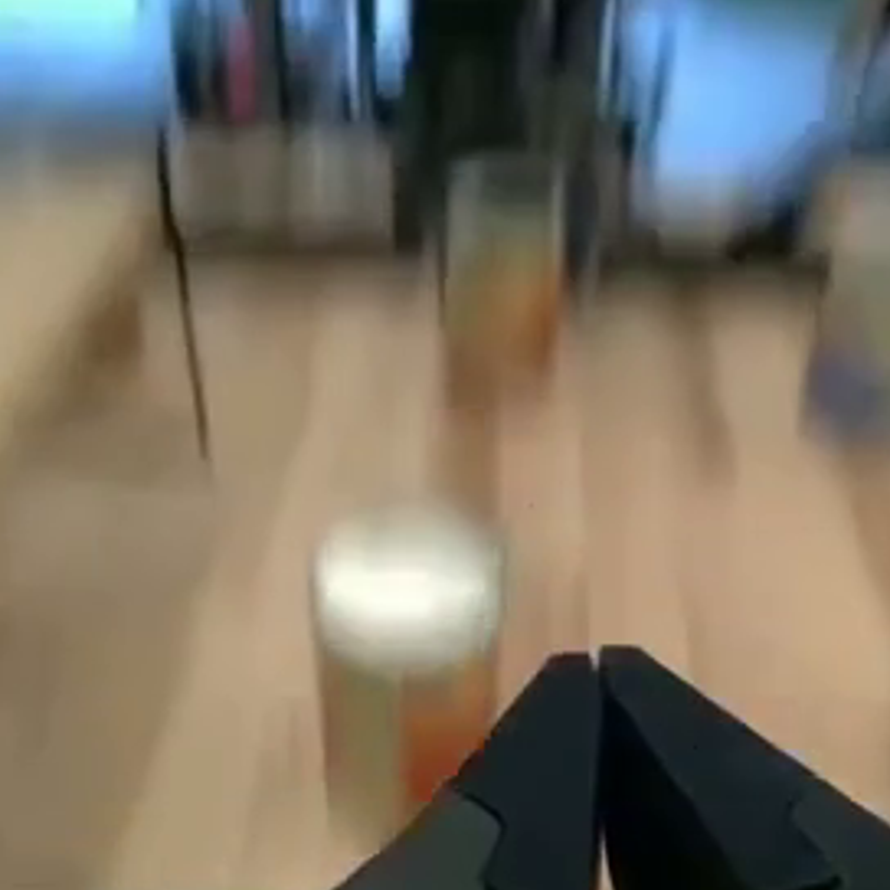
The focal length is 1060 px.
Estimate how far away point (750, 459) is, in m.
0.543
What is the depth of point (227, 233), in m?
0.680
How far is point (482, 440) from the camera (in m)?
0.544
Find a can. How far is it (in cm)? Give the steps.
Location: (407, 570)
Opposite edges: (322, 674), (495, 674)
Apparent size = 495 - 322 = 173 px
True size ~ 5.6 cm
Depth = focal length * true size / apparent size = 1060 * 5.6 / 173 = 34.3 cm
